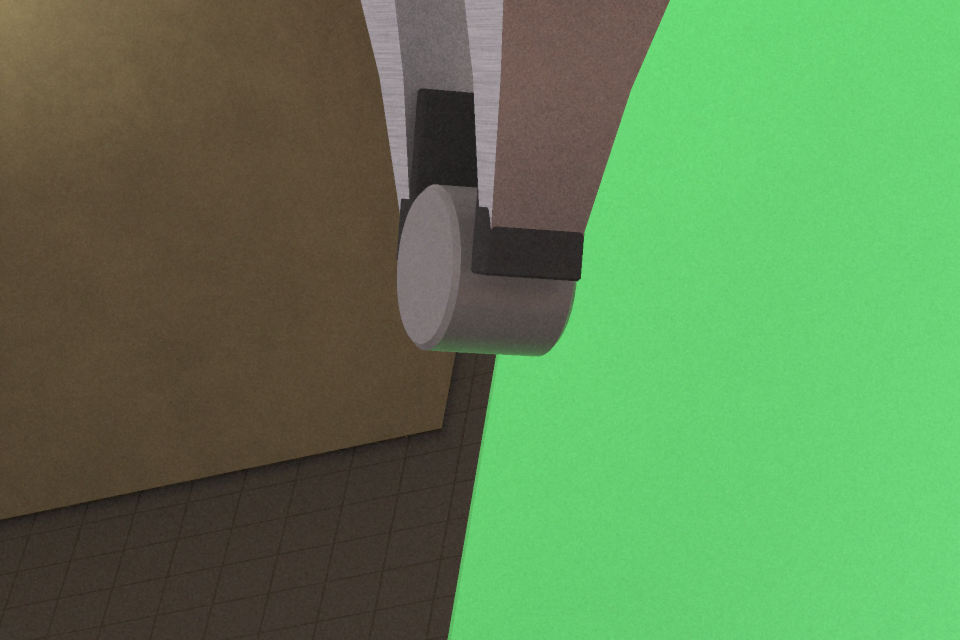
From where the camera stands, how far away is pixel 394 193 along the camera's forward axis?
8.996ft

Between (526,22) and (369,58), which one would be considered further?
(369,58)

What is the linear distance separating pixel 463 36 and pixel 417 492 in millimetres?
2033

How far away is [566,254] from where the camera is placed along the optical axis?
2.042 feet

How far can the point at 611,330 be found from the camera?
42.48 inches

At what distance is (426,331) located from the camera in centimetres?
63.4

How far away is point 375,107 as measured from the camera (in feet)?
8.99

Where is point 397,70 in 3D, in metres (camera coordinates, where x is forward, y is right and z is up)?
(0.654, -0.015, 0.046)

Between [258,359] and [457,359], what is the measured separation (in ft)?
0.60

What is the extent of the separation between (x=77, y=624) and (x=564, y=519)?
1720 millimetres

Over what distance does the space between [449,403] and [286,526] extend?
0.17 m

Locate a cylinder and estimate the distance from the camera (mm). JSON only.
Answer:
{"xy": [467, 297], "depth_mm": 625}

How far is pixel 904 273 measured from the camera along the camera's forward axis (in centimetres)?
105.2

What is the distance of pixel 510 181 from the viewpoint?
615mm

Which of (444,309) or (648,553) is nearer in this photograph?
(444,309)

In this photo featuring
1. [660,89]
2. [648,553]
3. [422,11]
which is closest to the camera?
[422,11]

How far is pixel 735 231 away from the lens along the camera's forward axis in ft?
3.61

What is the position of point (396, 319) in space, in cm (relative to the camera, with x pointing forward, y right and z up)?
(267.8, -6.4, 0.0)
